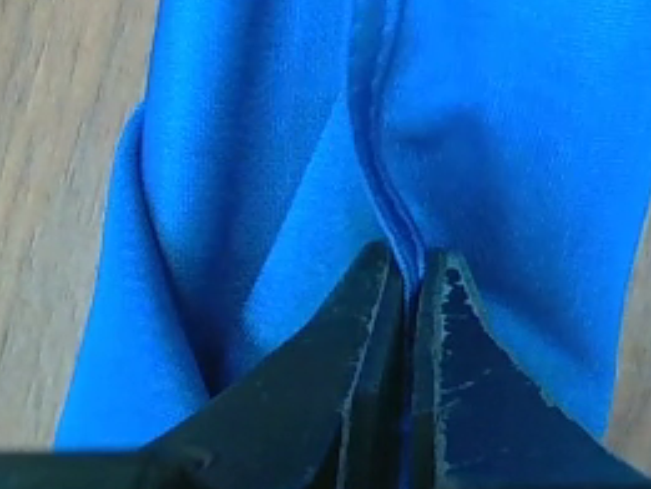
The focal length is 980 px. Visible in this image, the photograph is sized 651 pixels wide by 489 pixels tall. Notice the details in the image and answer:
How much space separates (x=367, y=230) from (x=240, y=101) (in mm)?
27

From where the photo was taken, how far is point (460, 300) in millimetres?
118

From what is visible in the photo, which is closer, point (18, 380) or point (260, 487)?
point (260, 487)

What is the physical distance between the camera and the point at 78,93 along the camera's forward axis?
16.2cm

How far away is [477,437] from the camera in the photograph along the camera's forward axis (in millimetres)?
80

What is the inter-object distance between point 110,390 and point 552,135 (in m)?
0.076

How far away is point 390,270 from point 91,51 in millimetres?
65

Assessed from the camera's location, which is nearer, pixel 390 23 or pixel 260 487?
pixel 260 487

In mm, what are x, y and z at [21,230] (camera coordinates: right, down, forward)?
(-49, -3, 169)

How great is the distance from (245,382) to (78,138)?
3.18 inches

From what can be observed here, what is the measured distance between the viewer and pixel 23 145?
0.544ft

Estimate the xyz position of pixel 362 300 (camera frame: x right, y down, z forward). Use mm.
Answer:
(5, 6, 119)

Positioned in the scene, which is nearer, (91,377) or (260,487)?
(260,487)

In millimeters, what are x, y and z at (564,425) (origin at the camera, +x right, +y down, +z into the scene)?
(20, 15, 82)

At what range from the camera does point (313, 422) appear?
0.280 feet

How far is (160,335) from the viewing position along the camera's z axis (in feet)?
0.498

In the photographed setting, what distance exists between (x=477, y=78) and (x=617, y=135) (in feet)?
0.076

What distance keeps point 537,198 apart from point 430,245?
0.69 inches

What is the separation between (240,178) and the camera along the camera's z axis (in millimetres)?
151

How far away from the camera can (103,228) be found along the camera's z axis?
16.7 cm

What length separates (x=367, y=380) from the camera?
9.6 centimetres

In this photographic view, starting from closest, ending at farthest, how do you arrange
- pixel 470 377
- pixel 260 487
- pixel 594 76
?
pixel 260 487
pixel 470 377
pixel 594 76

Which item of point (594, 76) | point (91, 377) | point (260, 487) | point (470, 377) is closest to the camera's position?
point (260, 487)
